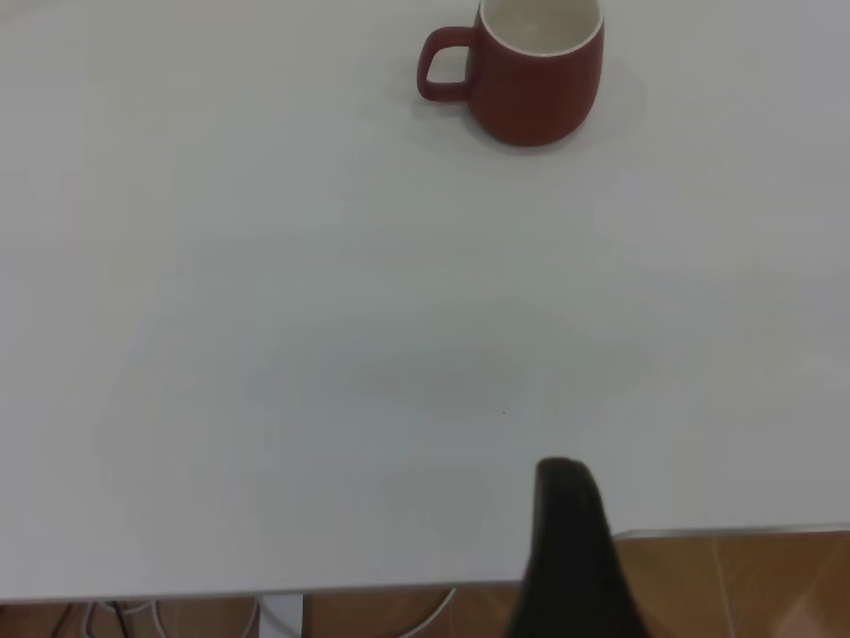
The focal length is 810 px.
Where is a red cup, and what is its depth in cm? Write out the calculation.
Location: (529, 87)
Edges: (417, 73), (600, 73)
Size in pixels = 600 - 417 = 183 px
Physical size ~ 12.1 cm
Depth = focal length * physical size / size in pixels = 810 * 12.1 / 183 = 53.6 cm
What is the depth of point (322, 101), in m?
0.58
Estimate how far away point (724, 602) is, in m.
1.23
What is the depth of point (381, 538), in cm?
45.0
